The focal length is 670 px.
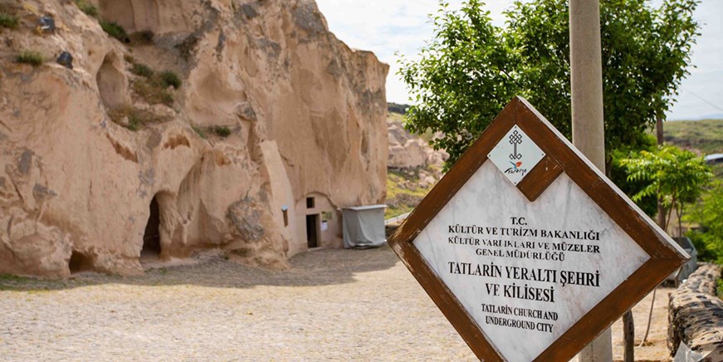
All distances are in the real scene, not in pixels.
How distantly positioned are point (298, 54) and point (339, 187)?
6.79m

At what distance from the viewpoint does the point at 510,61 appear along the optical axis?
387 inches

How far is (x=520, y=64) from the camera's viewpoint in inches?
384

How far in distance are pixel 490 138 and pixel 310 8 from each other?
28.2 m

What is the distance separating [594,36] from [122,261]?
46.4 ft

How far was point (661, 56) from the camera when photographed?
9344mm

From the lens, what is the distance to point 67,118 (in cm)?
1592

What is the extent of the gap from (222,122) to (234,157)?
4.54 ft

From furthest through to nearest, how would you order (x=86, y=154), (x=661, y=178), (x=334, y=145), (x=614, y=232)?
(x=334, y=145) → (x=86, y=154) → (x=661, y=178) → (x=614, y=232)

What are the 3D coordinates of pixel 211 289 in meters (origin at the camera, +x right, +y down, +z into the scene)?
(-3.64, 2.63, 16.19)

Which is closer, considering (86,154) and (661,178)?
(661,178)

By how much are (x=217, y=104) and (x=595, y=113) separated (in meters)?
18.0

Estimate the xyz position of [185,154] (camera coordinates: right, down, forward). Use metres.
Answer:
(-5.24, -0.78, 19.86)

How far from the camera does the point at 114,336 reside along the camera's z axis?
10.7 meters

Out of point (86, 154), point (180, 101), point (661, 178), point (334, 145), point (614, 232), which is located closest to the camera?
point (614, 232)

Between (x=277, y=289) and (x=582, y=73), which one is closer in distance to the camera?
(x=582, y=73)

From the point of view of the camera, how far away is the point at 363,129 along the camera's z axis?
35469mm

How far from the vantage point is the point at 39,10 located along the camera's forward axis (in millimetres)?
16531

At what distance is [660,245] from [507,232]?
2.87ft

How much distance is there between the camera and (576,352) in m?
3.75

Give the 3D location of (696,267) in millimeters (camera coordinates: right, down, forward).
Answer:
(9940, 2571, 19781)

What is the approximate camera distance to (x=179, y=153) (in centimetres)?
1962

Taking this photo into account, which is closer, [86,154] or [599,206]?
[599,206]
